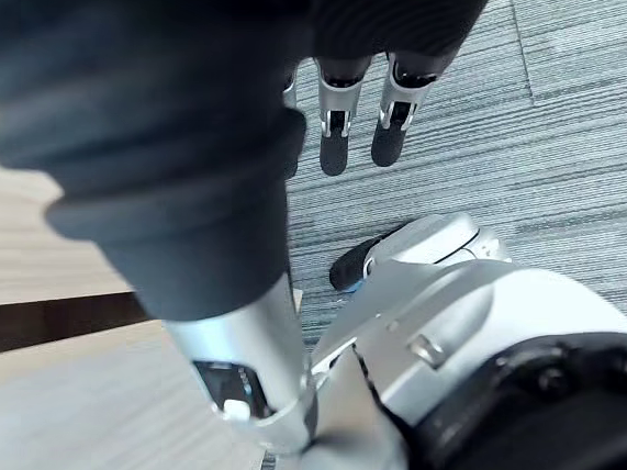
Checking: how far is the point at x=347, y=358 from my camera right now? Roughly 13.3 cm
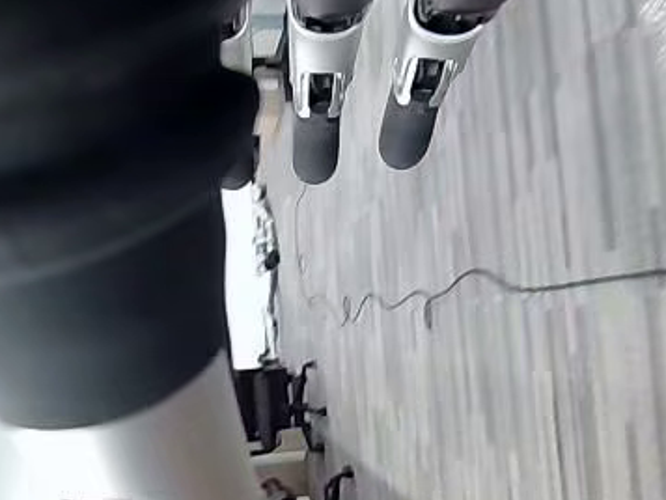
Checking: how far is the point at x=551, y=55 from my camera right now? Roughly 129.3 cm
